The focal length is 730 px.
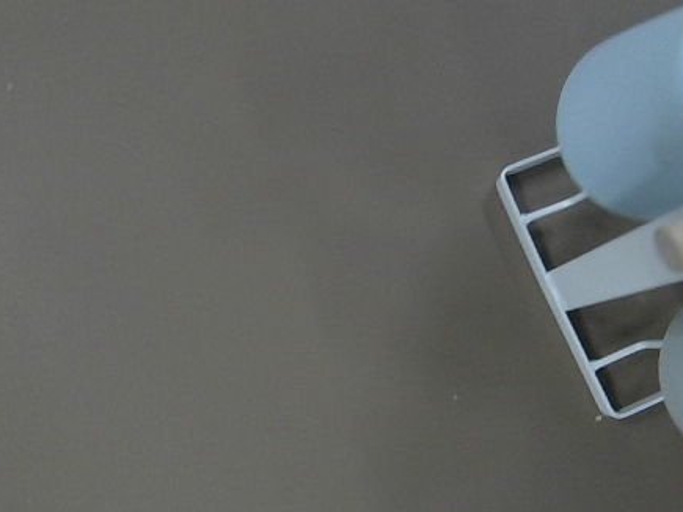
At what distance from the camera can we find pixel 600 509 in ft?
1.107

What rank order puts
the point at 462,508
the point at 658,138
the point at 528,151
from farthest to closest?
the point at 528,151, the point at 462,508, the point at 658,138

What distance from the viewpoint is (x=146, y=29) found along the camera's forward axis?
387mm

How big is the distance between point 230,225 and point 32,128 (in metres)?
0.113

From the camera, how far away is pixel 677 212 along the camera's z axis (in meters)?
0.204

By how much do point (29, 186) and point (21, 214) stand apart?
0.048ft

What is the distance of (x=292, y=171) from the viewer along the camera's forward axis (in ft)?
1.216

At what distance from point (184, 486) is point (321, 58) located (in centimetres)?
22.3

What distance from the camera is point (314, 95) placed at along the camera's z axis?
0.377 meters

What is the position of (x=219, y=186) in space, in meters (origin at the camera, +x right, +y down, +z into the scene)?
(-0.061, -0.035, 0.371)

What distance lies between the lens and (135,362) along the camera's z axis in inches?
14.09

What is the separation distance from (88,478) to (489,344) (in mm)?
204

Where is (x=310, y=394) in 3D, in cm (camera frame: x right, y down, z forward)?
(-1.5, 6.8, 35.2)

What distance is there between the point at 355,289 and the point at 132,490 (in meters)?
0.144

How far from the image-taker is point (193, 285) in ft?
1.191

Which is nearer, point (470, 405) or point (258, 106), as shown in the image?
point (470, 405)

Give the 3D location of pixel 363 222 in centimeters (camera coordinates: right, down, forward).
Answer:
(1.1, -1.7, 36.5)

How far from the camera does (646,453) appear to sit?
0.341m

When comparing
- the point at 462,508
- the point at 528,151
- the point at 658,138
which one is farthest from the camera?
the point at 528,151

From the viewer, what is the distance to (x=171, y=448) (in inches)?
13.80

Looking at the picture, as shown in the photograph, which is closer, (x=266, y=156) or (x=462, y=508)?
(x=462, y=508)

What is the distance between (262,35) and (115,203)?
0.373ft

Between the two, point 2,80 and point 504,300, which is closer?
point 504,300
